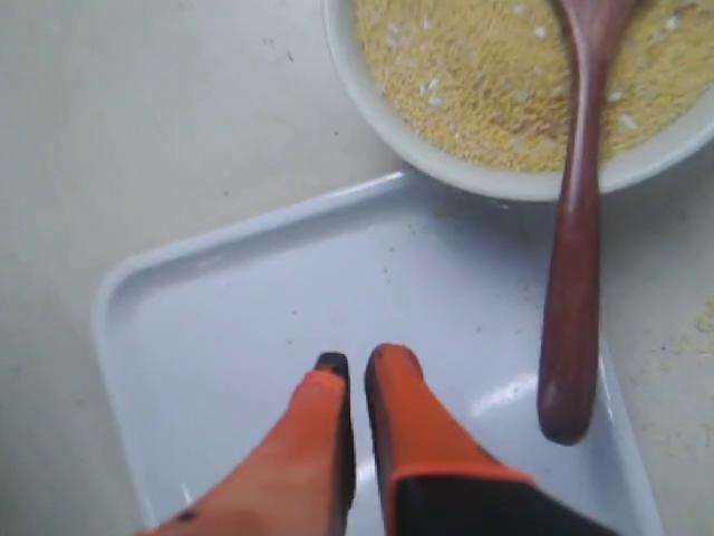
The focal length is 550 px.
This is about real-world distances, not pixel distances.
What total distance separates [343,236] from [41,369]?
0.154 metres

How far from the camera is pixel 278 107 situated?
0.227 metres

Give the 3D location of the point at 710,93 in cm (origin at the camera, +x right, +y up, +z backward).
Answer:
(9.8, 4.2, -15.3)

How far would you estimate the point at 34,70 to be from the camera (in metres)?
0.251

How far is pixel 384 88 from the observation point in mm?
175

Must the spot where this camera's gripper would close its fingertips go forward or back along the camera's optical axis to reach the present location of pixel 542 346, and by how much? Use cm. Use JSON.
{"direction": "forward", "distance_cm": 3.4}

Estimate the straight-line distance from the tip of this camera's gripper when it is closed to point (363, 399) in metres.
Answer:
0.104

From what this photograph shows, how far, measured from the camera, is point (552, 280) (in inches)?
6.07

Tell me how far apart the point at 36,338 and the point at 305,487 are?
9.08 inches

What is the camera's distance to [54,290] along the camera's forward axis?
9.87 inches

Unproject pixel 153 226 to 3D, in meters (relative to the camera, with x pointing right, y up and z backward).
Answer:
(-0.088, 0.008, -0.240)

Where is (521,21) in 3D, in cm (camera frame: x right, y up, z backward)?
(4.9, 6.6, -16.4)

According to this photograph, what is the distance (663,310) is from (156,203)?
20.6cm

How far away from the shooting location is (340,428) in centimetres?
9.3

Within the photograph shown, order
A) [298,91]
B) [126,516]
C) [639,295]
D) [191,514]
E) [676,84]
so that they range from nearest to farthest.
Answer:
1. [191,514]
2. [676,84]
3. [639,295]
4. [298,91]
5. [126,516]

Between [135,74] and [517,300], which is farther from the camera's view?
[135,74]

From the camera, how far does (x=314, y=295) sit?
224 mm

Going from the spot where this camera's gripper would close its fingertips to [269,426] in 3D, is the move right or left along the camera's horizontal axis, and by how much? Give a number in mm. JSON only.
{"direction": "left", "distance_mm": 37}

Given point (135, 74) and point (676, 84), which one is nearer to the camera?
point (676, 84)

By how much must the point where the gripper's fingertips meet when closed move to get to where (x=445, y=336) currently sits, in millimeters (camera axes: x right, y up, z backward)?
(34, -2, -94)

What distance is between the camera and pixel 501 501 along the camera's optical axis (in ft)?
0.213

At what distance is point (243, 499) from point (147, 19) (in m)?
0.227

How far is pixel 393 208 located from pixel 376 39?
6.5 cm

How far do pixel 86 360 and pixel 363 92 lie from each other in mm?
177

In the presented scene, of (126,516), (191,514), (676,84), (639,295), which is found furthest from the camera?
(126,516)

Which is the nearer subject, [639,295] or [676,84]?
[676,84]

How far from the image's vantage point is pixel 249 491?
69 millimetres
